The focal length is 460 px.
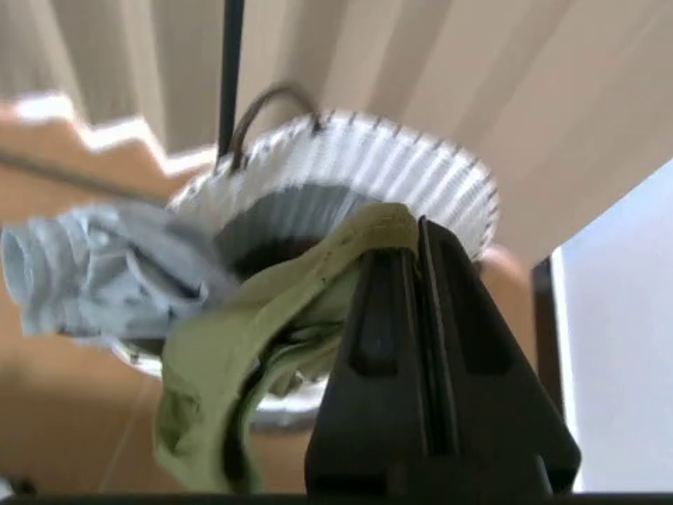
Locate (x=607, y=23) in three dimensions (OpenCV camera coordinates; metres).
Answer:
(0.415, -0.352, 0.660)

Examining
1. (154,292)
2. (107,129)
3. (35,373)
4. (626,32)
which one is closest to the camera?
(154,292)

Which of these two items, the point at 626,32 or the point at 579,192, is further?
the point at 579,192

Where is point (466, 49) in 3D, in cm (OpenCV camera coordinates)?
(21.6, -33.8, 74.3)

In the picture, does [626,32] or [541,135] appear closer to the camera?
[626,32]

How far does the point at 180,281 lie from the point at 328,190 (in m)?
0.384

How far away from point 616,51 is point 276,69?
0.578 meters

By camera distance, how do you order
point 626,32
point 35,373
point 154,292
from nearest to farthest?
point 154,292
point 626,32
point 35,373

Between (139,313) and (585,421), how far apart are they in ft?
2.904

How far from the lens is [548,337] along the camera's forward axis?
1.079 metres

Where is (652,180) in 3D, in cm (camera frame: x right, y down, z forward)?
(65.2, -14.9, 88.4)

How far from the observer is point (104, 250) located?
1.282 ft

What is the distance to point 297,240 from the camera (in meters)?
0.895

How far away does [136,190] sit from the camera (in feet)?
3.414

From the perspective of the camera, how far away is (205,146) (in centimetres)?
109.1

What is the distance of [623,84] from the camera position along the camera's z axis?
738mm

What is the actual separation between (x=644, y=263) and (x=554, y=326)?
0.285 meters

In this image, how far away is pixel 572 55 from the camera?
71.3 centimetres

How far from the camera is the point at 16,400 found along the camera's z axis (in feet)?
2.594

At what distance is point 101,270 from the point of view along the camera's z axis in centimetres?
39.6

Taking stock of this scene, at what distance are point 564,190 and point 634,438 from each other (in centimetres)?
51.5

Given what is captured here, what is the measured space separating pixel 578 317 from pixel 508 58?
609mm

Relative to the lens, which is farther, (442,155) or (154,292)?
(442,155)
